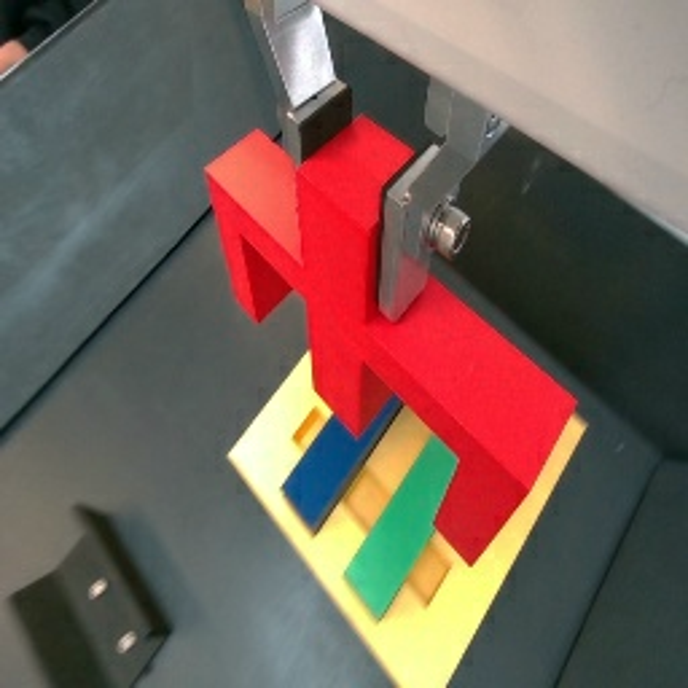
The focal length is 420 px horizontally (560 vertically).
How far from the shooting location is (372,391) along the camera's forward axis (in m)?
0.187

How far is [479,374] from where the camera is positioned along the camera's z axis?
0.139 metres

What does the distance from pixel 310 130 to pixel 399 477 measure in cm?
28.4

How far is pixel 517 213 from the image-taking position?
404 mm

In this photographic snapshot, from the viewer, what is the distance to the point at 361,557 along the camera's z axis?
0.327 m

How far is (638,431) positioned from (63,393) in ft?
2.056

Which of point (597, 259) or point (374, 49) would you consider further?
point (374, 49)

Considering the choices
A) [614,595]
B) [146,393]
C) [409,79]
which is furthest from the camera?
[146,393]

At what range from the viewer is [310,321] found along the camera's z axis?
17.5 cm

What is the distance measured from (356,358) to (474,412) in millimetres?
48

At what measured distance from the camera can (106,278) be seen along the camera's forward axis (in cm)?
50.4

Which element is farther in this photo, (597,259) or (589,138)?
(597,259)

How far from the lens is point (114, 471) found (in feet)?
1.479

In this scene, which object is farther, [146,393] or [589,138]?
[146,393]

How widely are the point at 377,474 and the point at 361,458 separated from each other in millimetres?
25

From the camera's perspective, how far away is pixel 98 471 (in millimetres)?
452

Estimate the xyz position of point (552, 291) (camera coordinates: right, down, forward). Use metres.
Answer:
(0.215, -0.039, 0.415)

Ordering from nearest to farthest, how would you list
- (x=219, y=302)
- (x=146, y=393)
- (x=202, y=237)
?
(x=146, y=393), (x=219, y=302), (x=202, y=237)

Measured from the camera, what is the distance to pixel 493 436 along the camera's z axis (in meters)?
0.129

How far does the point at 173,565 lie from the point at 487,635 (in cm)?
30.2

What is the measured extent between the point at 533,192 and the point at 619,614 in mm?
283

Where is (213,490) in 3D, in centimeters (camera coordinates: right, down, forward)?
(-12.8, 11.5, 43.6)

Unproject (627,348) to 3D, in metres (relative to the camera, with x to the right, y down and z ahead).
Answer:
(0.267, 0.003, 0.380)
